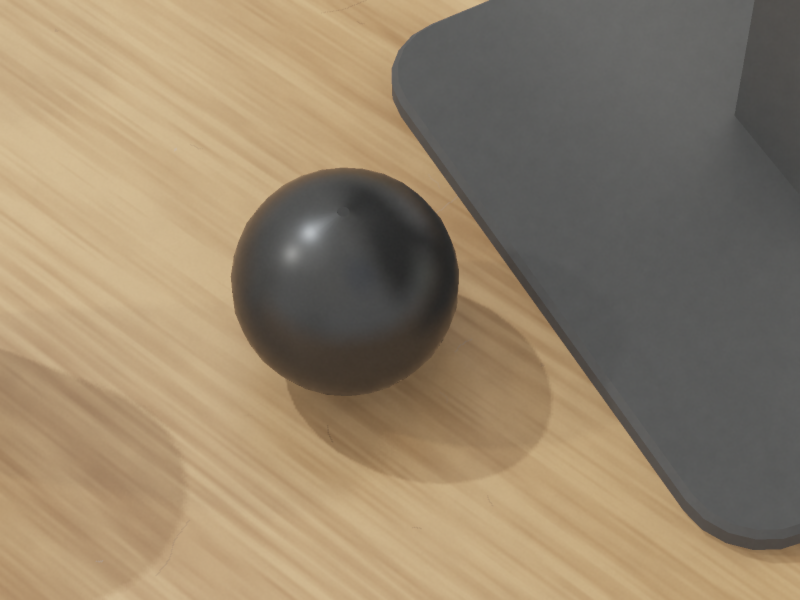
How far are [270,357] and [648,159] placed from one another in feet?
0.487

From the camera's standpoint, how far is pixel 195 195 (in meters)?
0.777

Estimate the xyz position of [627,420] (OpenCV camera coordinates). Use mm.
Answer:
(67, 35, 718)

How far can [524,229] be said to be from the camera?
756 mm

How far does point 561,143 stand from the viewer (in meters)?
0.776

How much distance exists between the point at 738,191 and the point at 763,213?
0.011m

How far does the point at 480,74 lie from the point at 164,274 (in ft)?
0.405

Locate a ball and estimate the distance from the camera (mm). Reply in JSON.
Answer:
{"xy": [345, 281], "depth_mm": 682}

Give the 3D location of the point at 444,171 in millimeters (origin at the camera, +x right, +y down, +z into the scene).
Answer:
(14, -41, 776)

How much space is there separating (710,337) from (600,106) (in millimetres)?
95

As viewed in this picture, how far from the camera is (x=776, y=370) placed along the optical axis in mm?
726

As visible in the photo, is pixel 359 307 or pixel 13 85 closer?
pixel 359 307

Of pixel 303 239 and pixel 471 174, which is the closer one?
pixel 303 239

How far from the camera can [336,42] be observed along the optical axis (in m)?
0.814

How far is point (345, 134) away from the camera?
791 millimetres

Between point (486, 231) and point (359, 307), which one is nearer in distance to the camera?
point (359, 307)

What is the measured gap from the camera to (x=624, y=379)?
28.50 inches

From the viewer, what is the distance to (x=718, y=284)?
2.442 ft
